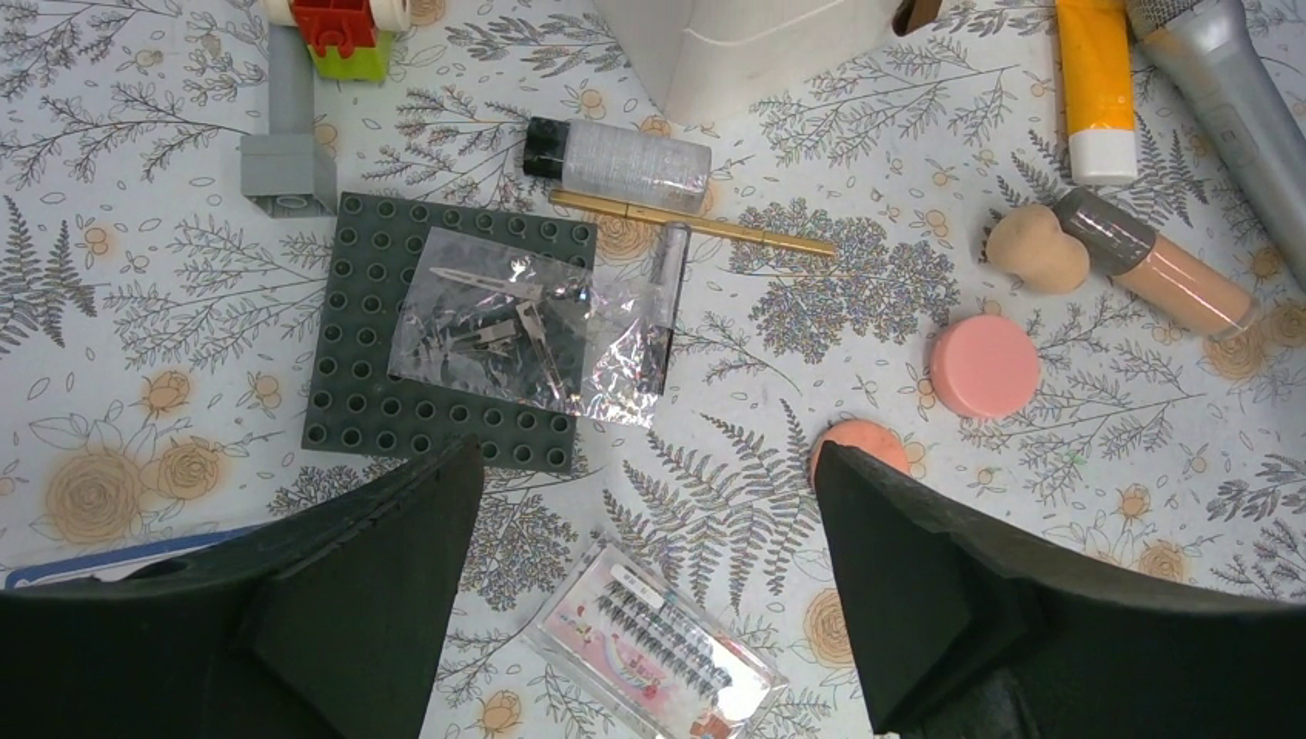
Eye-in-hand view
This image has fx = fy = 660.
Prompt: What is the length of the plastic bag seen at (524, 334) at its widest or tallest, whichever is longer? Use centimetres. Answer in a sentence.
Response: Lengthwise, the plastic bag seen at (524, 334) comes in at around 12.7 centimeters.

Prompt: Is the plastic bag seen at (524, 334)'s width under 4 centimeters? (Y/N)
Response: N.

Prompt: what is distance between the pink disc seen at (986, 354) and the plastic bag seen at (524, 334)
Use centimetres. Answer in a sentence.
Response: As the crow flies, the pink disc seen at (986, 354) to the plastic bag seen at (524, 334) is 24.0 centimeters.

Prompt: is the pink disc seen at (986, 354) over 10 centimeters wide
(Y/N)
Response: N.

